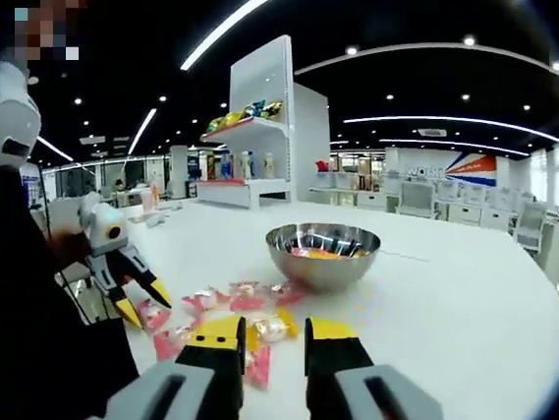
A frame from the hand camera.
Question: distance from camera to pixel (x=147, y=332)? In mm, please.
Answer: 201 mm

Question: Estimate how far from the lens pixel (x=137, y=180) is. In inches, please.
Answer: 229.7 in

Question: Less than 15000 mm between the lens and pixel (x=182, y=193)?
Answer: yep

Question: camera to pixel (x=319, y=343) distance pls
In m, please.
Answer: 0.076 m

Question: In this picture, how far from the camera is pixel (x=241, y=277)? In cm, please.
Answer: 38.5 cm

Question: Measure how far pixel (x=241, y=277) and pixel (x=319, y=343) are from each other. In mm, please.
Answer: 331 mm

